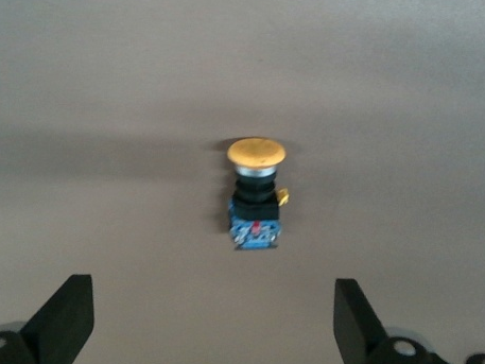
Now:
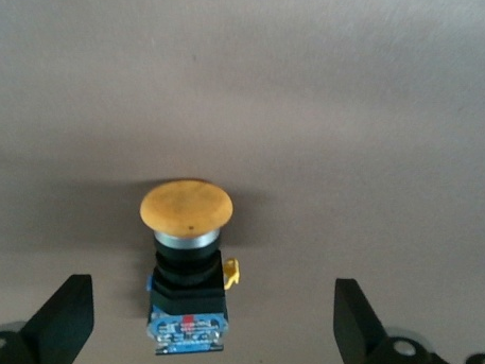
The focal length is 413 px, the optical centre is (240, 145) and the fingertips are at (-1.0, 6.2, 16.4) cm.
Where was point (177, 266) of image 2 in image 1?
[251, 188]
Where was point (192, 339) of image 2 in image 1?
[258, 238]
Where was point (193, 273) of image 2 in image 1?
[261, 193]
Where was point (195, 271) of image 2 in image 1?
[262, 192]
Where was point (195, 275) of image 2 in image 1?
[262, 194]
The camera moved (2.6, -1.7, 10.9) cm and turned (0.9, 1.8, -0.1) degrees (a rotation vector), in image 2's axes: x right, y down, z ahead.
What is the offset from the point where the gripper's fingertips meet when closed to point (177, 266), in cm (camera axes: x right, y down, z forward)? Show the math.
In image 1: (251, 188)
Lens distortion: small
With the camera's turn undone = (251, 188) rotated by (-0.9, -1.8, 0.1) degrees = (238, 195)
Shift in y = 195 - 266 = -71 px
Pixels from centre = 195 - 145 = 50 px
Depth = (focal length * move down - pixels from centre * move ahead) / shift = (413 * (-1.7) - 50 * 10.9) / (-71) = (-702.1 - 545) / (-71) = -1247.1 / (-71) = 17.6 cm
Right of the camera = (x - centre x) * depth / focal length = (177 - 240) * 17.6 / 413 = -2.7 cm
Down from the camera = (y - centre y) * depth / focal length = (266 - 145) * 17.6 / 413 = 5.2 cm
From the fingertips = (right, down, depth) - fingertips = (-2.7, 5.2, 17.6) - (-1.0, 6.2, 16.4) = (-1.7, -1.0, 1.2) cm
Is that point where the fingertips would close? maybe
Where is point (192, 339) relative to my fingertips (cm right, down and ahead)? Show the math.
In image 1: (258, 238)
Lens distortion: small
With the camera's turn undone = (258, 238) rotated by (-0.9, -1.8, 0.1) degrees = (245, 245)
Shift in y = 245 - 339 = -94 px
Pixels from centre = 245 - 145 = 100 px
Depth = (focal length * move down - pixels from centre * move ahead) / shift = (413 * (-1.7) - 100 * 10.9) / (-94) = (-702.1 - 1090) / (-94) = -1792.1 / (-94) = 19.1 cm
Right of the camera = (x - centre x) * depth / focal length = (192 - 240) * 19.1 / 413 = -2.2 cm
Down from the camera = (y - centre y) * depth / focal length = (339 - 145) * 19.1 / 413 = 9.0 cm
From the fingertips = (right, down, depth) - fingertips = (-2.2, 9.0, 19.1) - (-1.0, 6.2, 16.4) = (-1.2, 2.8, 2.7) cm
Is that point where the fingertips would close? no
